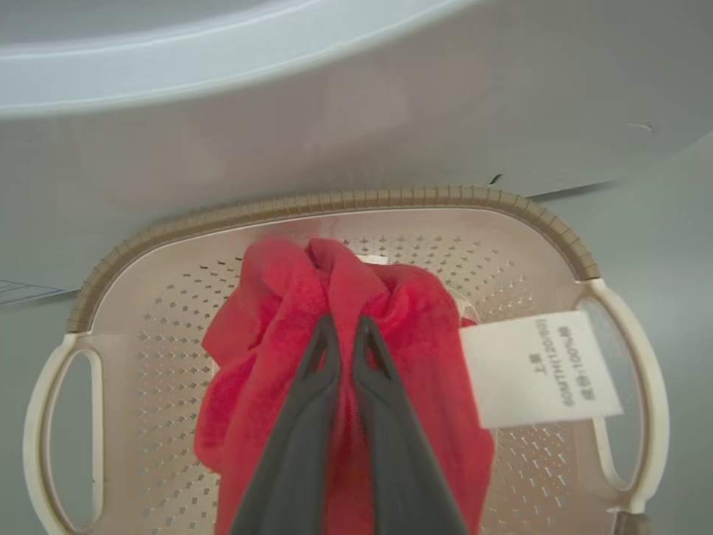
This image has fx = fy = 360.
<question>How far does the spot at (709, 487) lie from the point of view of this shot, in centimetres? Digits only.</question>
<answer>33.9</answer>
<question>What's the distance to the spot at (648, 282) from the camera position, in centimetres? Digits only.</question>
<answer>36.6</answer>
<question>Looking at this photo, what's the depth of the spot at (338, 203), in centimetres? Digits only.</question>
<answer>20.4</answer>
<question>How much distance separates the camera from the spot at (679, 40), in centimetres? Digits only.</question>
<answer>16.8</answer>
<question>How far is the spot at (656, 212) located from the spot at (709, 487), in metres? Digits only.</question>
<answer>0.280</answer>
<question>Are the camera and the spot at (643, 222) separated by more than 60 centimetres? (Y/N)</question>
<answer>N</answer>
